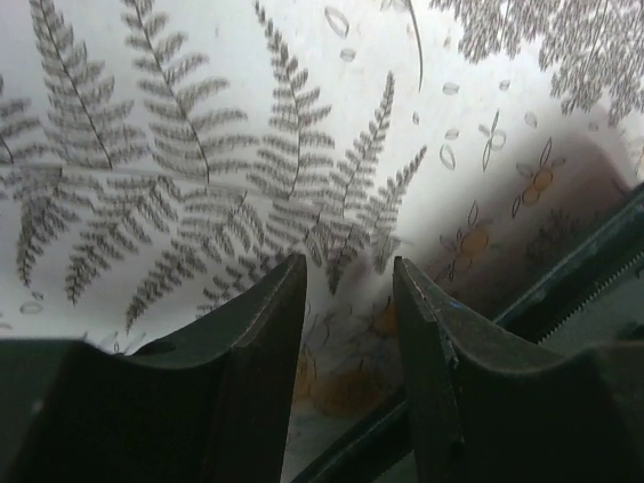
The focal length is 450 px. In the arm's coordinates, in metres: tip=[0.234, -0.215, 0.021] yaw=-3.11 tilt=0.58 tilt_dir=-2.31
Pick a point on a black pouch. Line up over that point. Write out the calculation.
Black pouch: at (618, 294)
Spot straight below the gripper: (338, 255)
Offset right in the picture ≈ 0.129 m
Offset up in the picture ≈ -0.042 m
Picture right, in the arm's axes = (cos(yaw), sin(yaw)) = (cos(-3.11), sin(-3.11)) = (-1.000, -0.032)
Picture up, in the arm's axes = (-sin(yaw), cos(yaw)) = (0.032, -1.000)
Move = offset right * picture right + offset up * picture up = 0.129 * (-1.000, -0.032) + (-0.042) * (0.032, -1.000) = (-0.130, 0.038) m
Target = tip + move = (0.234, -0.215) + (-0.130, 0.038) = (0.104, -0.177) m
Length of the move = sqrt((-0.130)^2 + 0.038^2) = 0.135 m
Lined up to begin with (within 0.02 m)? 0.135 >= 0.02, so no
